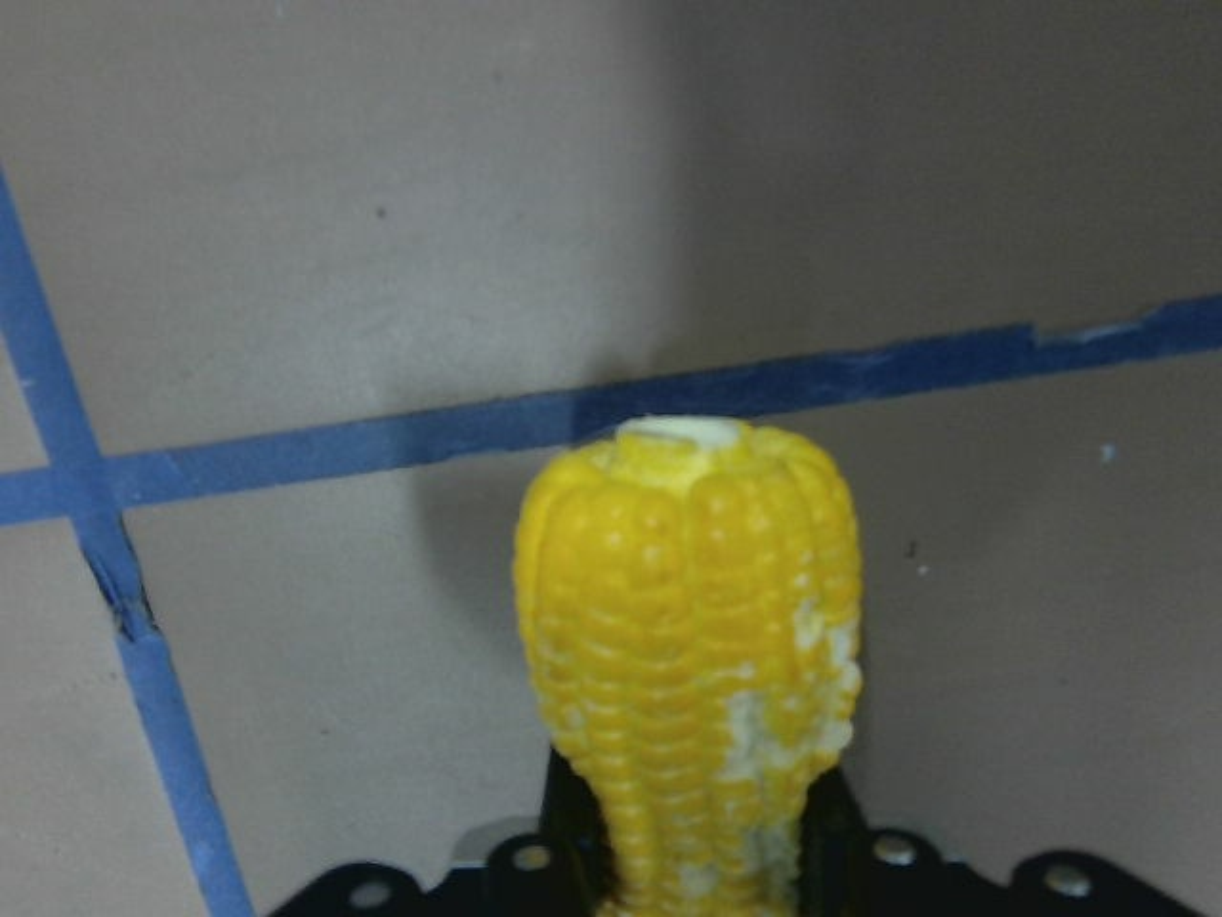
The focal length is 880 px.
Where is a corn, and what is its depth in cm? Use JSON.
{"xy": [690, 562], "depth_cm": 12.4}
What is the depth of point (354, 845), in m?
0.208
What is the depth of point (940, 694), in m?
0.200
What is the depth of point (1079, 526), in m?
0.189
